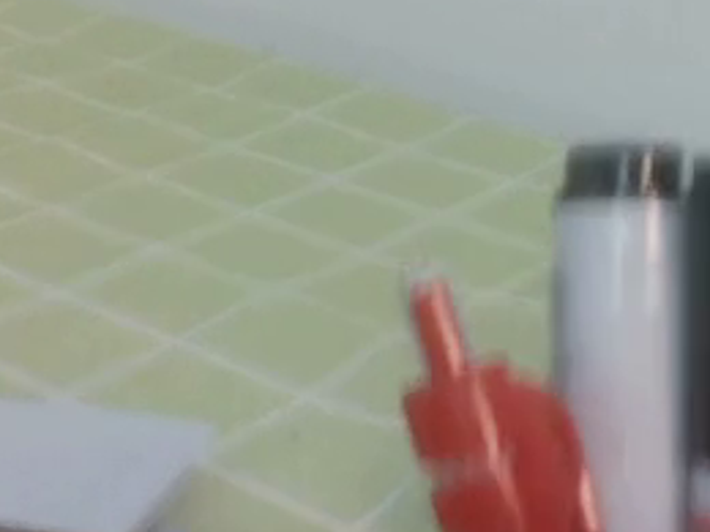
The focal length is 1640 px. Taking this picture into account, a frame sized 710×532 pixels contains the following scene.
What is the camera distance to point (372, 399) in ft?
1.434

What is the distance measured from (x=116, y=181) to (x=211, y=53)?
157mm

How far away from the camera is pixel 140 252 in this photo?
524 mm

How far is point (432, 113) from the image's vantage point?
654 mm

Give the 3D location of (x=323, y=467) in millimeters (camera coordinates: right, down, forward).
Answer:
(-8, 50, 406)

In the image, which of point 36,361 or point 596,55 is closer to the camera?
point 36,361

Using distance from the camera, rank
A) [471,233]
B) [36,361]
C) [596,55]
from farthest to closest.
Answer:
[596,55] → [471,233] → [36,361]

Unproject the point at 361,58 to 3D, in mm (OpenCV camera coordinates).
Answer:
(3, -87, 698)

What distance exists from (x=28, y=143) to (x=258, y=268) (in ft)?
0.470

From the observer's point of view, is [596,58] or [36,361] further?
[596,58]

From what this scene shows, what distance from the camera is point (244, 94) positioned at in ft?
2.214

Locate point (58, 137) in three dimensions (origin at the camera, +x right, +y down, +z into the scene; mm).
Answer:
(-109, -47, 623)

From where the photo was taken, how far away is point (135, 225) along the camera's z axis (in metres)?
0.545

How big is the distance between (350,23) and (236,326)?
25.2cm

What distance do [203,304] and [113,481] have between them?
0.499 ft

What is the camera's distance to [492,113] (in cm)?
66.0

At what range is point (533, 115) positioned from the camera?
2.120ft

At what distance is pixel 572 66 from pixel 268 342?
21.3 centimetres

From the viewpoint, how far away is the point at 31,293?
49.6 centimetres

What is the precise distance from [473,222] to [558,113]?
4.16 inches

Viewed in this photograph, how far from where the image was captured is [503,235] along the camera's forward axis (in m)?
0.539

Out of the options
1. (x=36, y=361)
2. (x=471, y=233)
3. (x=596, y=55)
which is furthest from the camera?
(x=596, y=55)
